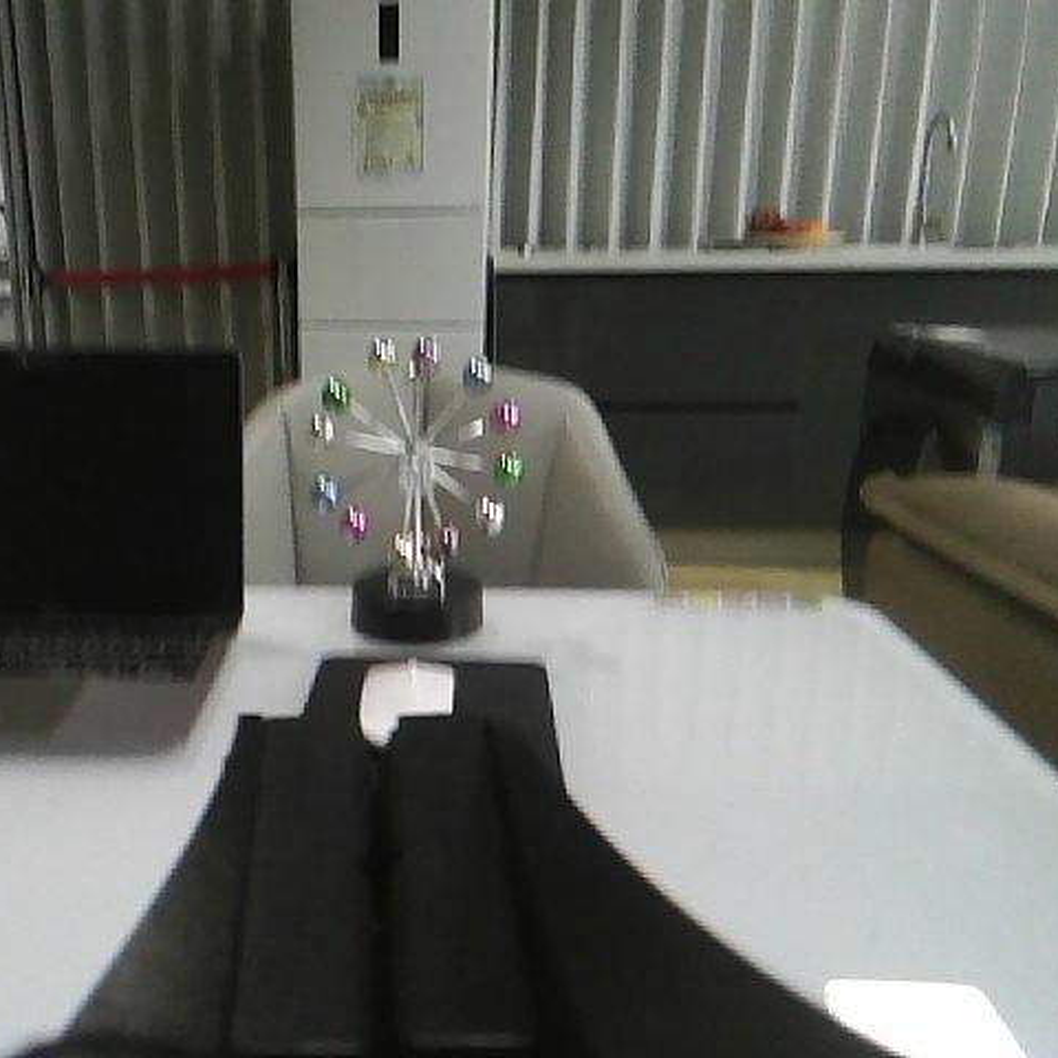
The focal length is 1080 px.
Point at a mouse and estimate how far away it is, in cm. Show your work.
Position in the image: (400, 688)
Opposite edges: (360, 703), (452, 703)
Span in the image = 452 − 360 = 92 px
True span ≈ 5.6 cm
Distance from the camera = focal length × true span ÷ span in the image = 1080 × 5.6 ÷ 92 = 65.7 cm
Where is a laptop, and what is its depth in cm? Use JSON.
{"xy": [58, 486], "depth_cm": 84.0}
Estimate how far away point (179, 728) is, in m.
0.66
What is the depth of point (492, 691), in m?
0.71
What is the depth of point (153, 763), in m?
0.64
